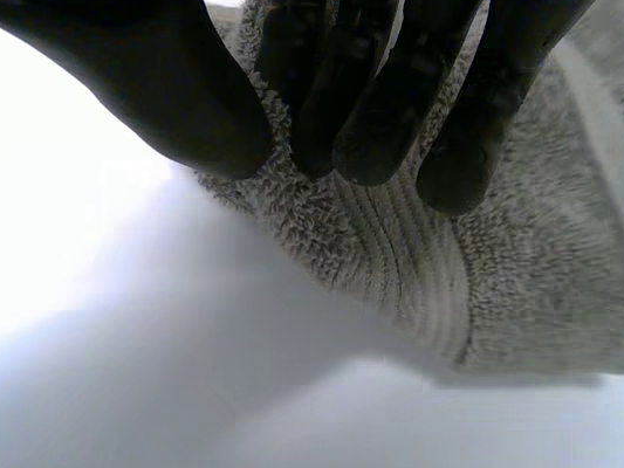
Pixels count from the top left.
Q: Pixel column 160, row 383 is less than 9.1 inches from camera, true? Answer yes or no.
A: no
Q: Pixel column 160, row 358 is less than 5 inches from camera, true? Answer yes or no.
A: no
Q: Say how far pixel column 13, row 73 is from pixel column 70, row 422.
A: about 10.3 inches
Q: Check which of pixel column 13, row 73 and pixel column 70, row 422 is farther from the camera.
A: pixel column 13, row 73
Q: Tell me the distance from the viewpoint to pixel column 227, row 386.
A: about 12.0 inches
